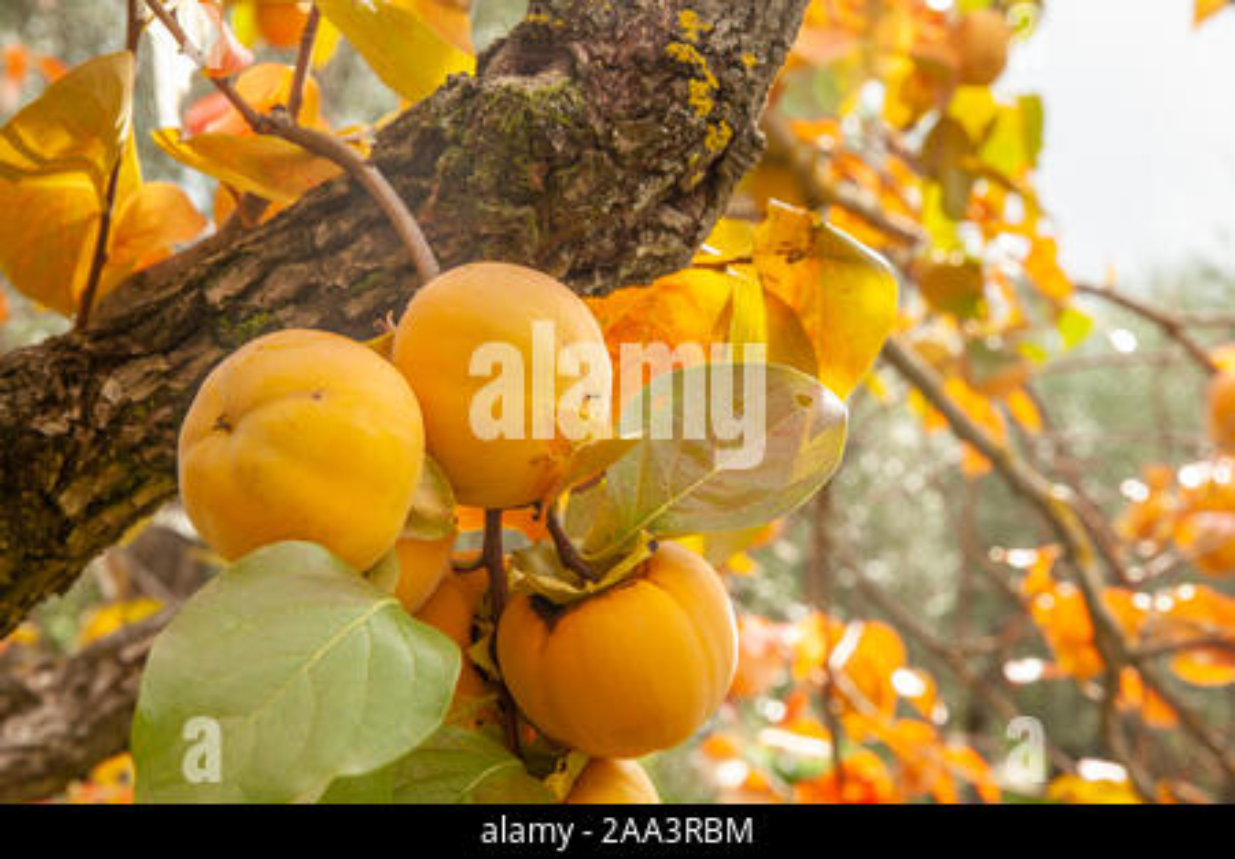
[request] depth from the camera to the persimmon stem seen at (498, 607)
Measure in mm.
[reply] 456
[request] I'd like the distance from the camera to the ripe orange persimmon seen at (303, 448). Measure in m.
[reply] 0.387
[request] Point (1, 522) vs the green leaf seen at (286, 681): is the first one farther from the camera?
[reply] Yes
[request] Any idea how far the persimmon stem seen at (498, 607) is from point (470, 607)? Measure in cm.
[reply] 1.5
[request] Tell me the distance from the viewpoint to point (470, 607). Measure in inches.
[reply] 18.4
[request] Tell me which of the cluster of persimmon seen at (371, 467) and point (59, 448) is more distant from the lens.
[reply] point (59, 448)
